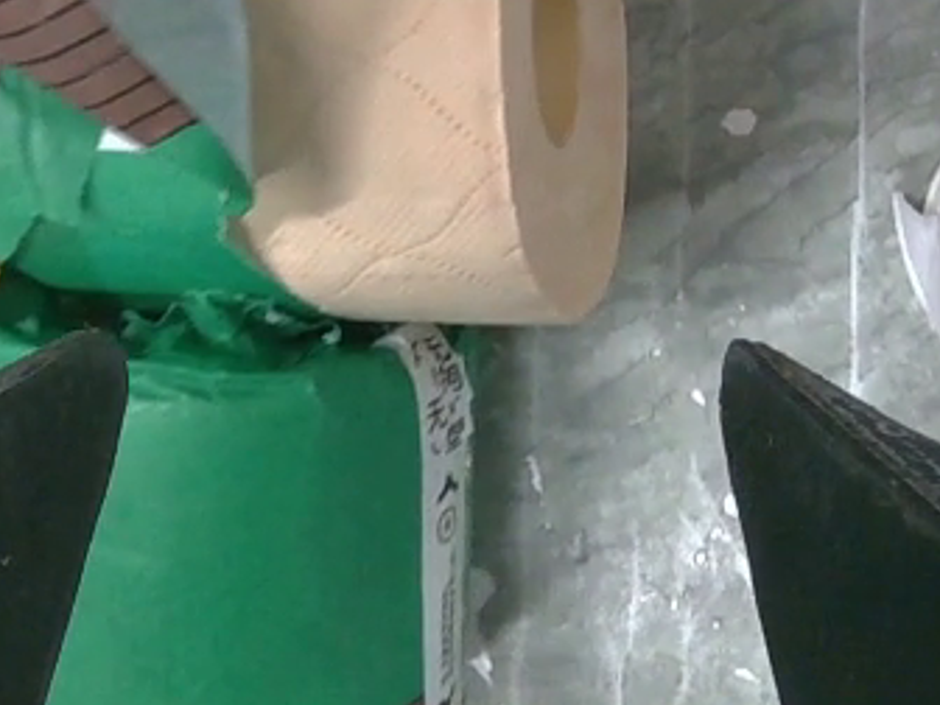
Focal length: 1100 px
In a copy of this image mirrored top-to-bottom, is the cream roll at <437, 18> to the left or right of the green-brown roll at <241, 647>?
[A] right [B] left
A
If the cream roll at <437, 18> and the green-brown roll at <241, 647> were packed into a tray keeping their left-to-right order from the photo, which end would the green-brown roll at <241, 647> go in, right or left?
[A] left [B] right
A
